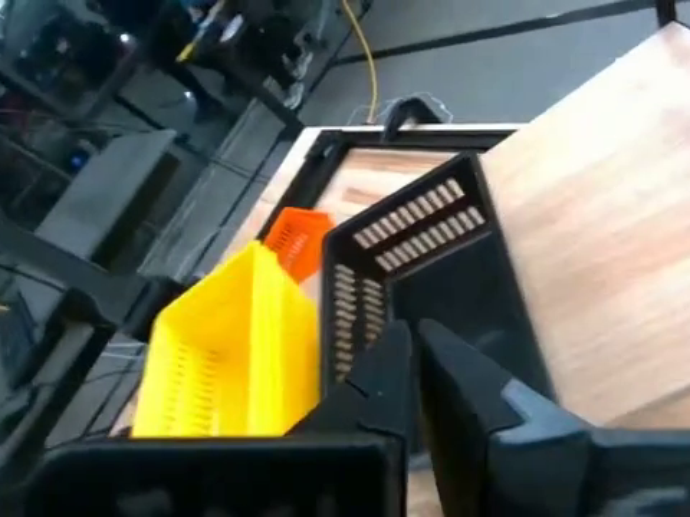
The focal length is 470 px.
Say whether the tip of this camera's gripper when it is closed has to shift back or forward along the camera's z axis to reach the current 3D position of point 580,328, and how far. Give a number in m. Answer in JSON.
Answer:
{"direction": "forward", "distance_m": 0.116}

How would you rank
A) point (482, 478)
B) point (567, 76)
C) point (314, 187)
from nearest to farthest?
point (482, 478) < point (314, 187) < point (567, 76)

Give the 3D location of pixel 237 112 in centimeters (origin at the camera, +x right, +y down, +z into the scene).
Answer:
(-85.8, -117.8, 380.8)

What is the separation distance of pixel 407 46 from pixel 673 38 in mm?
2832

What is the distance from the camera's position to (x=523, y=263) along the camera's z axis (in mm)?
265

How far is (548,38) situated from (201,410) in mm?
2231

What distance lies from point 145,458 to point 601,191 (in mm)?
275

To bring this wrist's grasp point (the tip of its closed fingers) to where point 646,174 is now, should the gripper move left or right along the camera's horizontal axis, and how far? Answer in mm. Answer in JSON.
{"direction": "right", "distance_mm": 145}

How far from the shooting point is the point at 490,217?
273mm

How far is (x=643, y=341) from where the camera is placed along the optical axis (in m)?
0.20

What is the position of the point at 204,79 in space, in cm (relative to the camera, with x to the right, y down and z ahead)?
(-106.2, -136.4, 360.1)

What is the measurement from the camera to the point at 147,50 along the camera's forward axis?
3362 mm

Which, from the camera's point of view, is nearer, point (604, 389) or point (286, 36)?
point (604, 389)

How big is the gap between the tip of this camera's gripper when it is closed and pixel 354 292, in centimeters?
19.8

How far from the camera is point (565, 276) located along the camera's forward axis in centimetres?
24.3

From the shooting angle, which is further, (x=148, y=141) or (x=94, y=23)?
(x=94, y=23)

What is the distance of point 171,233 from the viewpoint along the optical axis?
11.936 ft

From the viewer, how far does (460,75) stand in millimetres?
2311

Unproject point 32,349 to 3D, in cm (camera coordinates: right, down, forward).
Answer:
(-69.3, 20.3, 106.8)

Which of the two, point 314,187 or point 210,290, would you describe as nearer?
point 210,290

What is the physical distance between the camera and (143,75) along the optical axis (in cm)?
342.8

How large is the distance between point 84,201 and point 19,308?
37.7 cm

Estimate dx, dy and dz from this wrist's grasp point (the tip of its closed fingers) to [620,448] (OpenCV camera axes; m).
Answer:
(0.004, -0.004, -0.075)

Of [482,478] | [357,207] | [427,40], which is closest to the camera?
[482,478]

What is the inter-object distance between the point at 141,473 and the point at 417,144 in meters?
0.64

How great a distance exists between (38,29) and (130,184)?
281.3 cm

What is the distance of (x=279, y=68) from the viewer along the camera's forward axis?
3539 millimetres
